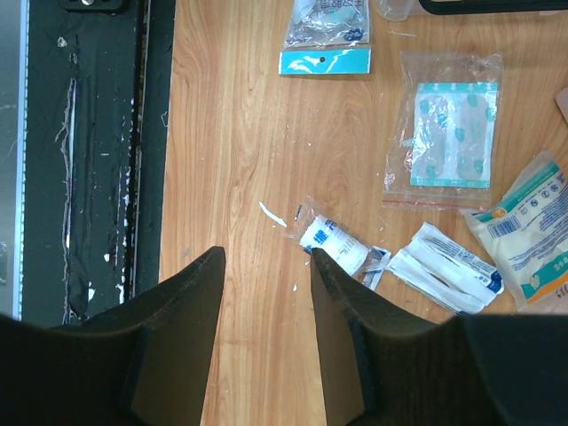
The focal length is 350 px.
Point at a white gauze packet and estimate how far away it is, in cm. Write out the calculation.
Pixel: (462, 283)
Edge pixels: (407, 246), (490, 302)
Apparent span = sqrt((490 - 407)**2 + (302 - 246)**2) = 100 px
Real span ~ 8.4 cm
Depth = focal length * real span / apparent span = 350 * 8.4 / 100 = 29.4 cm
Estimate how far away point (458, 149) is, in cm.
29.4
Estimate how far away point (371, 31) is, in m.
0.299
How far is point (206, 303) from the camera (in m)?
0.116
